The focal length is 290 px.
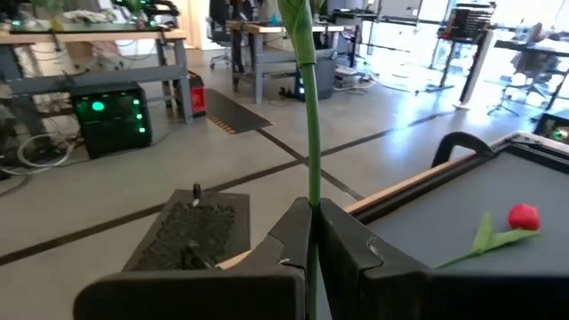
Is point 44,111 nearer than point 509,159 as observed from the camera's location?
No

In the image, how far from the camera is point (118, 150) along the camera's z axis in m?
2.209

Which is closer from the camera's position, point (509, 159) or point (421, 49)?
point (509, 159)

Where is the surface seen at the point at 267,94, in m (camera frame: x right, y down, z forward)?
(-0.250, -0.843, 3.564)

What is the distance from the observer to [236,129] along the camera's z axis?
2.673 metres

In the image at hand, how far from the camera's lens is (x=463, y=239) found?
403 mm

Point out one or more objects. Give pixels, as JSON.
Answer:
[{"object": "stem", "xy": [311, 169]}]

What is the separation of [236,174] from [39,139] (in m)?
1.483

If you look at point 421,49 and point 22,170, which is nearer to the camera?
point 22,170

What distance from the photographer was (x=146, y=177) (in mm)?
1945

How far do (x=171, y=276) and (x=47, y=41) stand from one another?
8.430 feet

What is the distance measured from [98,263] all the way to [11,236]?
20.95 inches

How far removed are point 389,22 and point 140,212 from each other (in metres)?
4.817

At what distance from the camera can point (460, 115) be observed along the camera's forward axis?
11.098 ft

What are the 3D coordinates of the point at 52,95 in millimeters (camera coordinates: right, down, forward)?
(-1764, -505, 2135)

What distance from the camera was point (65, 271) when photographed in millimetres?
1280

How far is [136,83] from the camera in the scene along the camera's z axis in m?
2.220

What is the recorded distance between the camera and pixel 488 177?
55.4 centimetres
